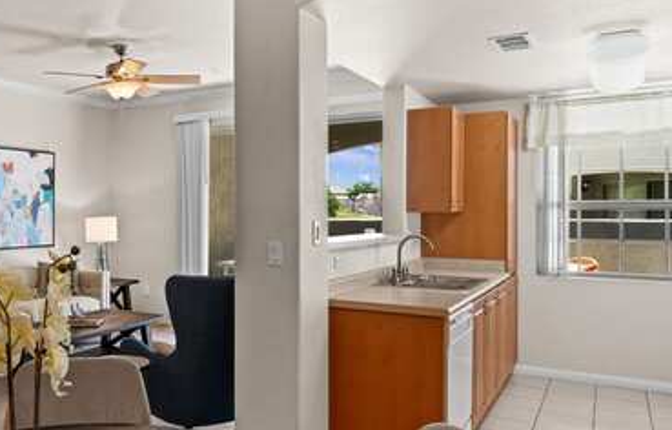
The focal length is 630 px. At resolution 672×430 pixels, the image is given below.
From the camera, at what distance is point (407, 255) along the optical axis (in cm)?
493

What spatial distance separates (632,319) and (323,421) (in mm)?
3125

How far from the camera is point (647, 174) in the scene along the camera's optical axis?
5.30 metres

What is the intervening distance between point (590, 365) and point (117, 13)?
14.3ft

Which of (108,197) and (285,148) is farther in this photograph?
(108,197)

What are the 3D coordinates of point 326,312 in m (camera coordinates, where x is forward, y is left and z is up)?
(3.06, 0.05, -0.48)

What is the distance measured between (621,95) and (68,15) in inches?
161

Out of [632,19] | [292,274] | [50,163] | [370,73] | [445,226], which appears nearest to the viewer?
[292,274]

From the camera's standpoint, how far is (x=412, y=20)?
3.33 m

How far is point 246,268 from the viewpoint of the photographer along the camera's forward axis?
2881mm

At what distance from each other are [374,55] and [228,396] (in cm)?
219

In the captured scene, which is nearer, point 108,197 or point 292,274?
point 292,274

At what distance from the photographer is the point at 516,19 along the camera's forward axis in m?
3.43

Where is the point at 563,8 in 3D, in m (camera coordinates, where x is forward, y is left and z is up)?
(3.30, -1.07, 0.99)

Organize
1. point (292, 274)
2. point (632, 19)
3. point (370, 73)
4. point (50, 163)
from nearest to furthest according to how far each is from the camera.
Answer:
1. point (292, 274)
2. point (632, 19)
3. point (370, 73)
4. point (50, 163)

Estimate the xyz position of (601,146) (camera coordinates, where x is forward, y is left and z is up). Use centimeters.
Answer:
(536, -206, 52)

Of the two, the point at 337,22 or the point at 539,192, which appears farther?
the point at 539,192

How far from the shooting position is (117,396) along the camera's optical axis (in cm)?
171

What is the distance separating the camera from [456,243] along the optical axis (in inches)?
205

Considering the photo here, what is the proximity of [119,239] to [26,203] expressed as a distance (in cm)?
132

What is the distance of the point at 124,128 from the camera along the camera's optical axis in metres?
7.06

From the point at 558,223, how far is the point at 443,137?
1.37m

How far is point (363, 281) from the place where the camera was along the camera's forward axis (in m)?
3.90
